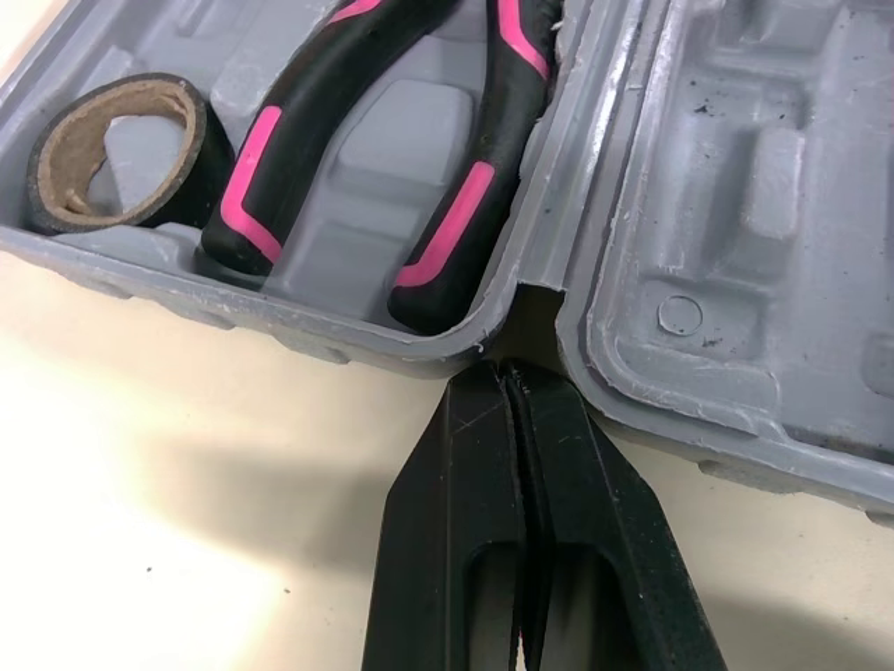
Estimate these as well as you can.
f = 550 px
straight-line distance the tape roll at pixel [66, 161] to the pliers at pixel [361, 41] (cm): 7
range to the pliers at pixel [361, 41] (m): 0.12
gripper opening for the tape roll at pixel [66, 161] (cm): 4
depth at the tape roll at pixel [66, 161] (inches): 5
